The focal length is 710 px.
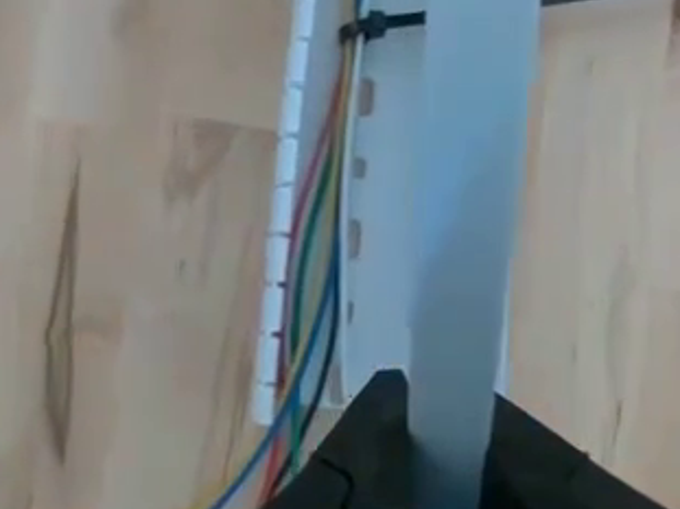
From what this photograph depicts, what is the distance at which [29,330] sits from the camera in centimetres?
23.6

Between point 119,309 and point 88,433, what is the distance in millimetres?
42

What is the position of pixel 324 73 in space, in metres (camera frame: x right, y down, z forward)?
(-0.005, -0.064, 0.251)

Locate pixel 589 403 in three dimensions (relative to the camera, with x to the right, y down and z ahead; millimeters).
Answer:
(89, 53, 248)

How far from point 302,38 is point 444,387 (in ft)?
0.647

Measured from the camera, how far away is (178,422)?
0.237 meters

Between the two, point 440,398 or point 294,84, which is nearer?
point 440,398

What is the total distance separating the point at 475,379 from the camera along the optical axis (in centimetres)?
7.8

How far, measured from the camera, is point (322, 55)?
25.1 centimetres

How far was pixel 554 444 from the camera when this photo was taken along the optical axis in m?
0.076

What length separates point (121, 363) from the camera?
0.779 feet

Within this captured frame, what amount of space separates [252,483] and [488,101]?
195 millimetres

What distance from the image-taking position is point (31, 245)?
0.782 feet

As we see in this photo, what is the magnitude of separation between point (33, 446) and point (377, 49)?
7.05 inches

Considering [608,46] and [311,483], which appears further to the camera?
[608,46]

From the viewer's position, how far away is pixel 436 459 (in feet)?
0.258

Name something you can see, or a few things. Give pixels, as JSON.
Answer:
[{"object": "cables", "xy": [333, 202]}]
